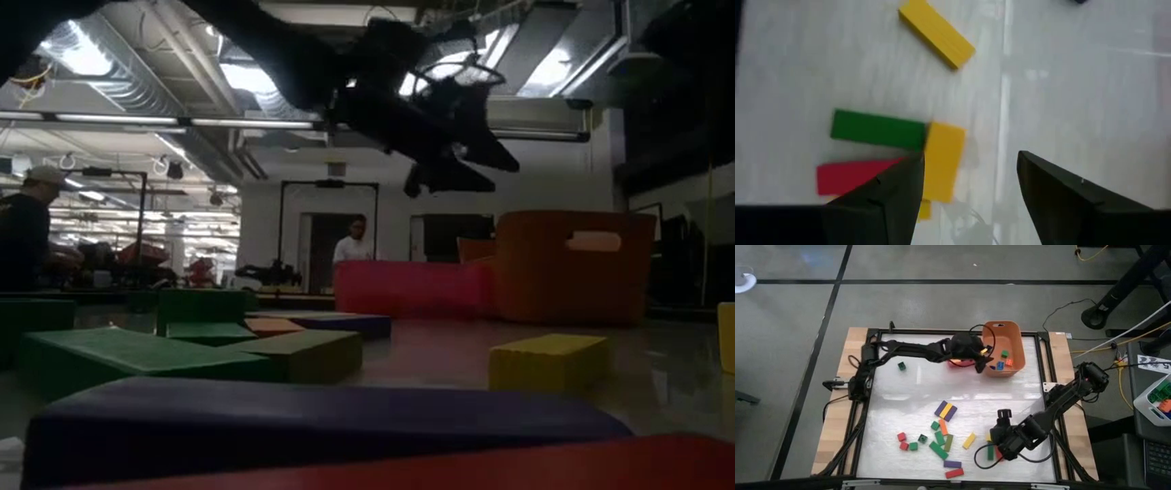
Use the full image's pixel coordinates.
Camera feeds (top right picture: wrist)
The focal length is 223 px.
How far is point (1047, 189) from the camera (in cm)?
8.4
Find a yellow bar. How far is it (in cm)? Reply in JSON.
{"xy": [942, 160], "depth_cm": 17.3}
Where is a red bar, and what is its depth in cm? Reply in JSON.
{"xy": [855, 177], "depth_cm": 17.8}
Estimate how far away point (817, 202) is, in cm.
18.7
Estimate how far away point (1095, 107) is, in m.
0.224
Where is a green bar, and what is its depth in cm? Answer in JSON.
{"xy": [877, 129], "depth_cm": 18.1}
